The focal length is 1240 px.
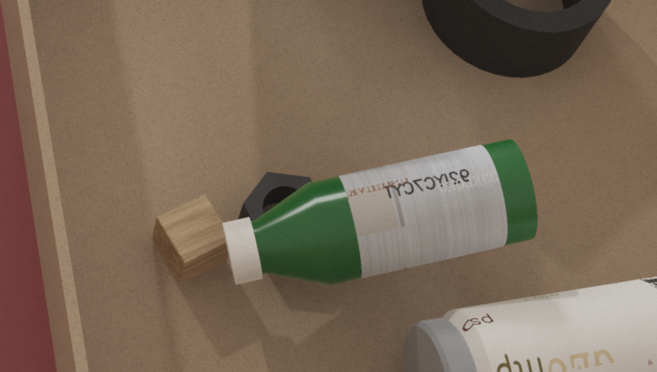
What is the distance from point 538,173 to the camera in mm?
691

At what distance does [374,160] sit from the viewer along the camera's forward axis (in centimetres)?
67.3

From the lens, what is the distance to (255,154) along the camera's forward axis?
0.659 metres

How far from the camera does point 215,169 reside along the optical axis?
65.1cm

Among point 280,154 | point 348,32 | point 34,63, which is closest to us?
point 34,63

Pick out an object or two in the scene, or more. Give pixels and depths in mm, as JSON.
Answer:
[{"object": "bottle", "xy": [390, 218], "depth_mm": 574}]

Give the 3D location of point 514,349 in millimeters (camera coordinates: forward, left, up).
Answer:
(561, -84, -74)

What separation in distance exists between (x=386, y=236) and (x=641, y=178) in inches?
7.88

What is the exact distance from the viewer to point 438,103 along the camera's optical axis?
698 millimetres

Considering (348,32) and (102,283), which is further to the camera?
(348,32)

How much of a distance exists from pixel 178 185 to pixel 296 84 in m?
0.092

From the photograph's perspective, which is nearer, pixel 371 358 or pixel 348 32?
pixel 371 358

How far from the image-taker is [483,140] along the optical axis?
693mm

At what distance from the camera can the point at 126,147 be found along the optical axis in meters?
0.646

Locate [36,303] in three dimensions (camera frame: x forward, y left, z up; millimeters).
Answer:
(602, 142, -57)

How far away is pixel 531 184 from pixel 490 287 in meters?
0.090

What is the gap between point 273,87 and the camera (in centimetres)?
68.0

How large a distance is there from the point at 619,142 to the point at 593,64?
0.171 feet
